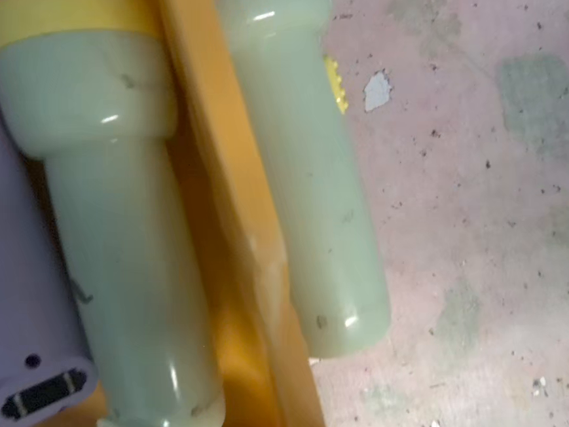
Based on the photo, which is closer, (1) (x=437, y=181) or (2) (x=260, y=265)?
(2) (x=260, y=265)

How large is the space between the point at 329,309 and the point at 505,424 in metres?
0.104

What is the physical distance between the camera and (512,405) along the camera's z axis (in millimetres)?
169

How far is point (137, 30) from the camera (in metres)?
0.123

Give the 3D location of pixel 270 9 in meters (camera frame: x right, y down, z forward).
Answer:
(-0.003, -0.047, 0.120)

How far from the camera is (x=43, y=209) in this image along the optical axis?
133 millimetres

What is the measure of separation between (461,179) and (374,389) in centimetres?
8.2

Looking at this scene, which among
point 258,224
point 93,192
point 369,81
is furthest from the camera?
point 369,81

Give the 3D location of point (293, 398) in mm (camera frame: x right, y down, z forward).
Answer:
(2, 37, 90)

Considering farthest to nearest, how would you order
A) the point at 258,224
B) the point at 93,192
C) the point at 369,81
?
the point at 369,81, the point at 93,192, the point at 258,224

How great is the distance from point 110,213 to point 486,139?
13.1 centimetres

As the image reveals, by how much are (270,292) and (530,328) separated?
5.18 inches

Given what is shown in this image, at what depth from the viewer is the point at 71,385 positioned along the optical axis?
4.86 inches

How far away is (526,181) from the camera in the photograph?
0.167 m

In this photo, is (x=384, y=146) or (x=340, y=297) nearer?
(x=340, y=297)

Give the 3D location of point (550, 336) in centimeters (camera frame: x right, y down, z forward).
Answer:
(10.7, 4.7, 16.9)

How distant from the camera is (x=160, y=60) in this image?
0.127m

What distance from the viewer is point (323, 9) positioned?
0.125 meters

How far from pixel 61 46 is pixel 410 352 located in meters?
0.145

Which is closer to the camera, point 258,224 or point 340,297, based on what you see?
point 258,224

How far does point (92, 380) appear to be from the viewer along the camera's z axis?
0.125 meters

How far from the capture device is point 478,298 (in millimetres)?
167

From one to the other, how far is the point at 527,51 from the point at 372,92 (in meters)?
0.058
